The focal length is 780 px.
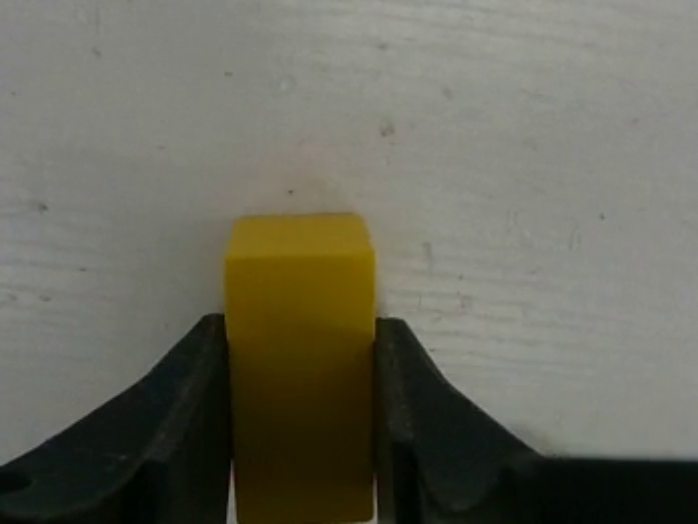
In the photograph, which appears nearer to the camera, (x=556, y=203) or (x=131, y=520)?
(x=131, y=520)

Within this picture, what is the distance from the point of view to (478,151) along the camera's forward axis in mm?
150

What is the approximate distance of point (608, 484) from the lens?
34 mm

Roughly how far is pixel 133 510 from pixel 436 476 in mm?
28

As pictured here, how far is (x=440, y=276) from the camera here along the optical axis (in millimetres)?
156

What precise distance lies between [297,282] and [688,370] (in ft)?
0.31

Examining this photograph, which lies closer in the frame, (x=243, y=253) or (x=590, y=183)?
(x=243, y=253)

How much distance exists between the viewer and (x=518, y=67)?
5.75 inches

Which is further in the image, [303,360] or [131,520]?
[303,360]

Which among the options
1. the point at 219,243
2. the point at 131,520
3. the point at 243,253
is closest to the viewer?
the point at 131,520

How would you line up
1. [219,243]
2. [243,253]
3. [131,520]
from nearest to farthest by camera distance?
[131,520], [243,253], [219,243]

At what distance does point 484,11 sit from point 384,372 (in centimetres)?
7.0

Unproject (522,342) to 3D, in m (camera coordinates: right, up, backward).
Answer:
(0.036, -0.017, -0.162)

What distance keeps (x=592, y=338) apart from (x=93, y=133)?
10.7 cm

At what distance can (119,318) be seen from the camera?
14.9 centimetres

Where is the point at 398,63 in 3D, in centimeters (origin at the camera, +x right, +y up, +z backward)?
(0.9, 3.6, -14.3)

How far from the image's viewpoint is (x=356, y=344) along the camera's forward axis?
0.428 ft

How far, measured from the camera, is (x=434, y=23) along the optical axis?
14.2 cm

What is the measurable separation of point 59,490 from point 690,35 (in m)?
0.14

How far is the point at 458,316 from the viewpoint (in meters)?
0.16

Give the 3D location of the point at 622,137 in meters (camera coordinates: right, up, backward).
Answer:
(0.054, 0.024, -0.153)

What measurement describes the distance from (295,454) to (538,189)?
0.225 feet

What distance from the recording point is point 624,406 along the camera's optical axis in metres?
0.17
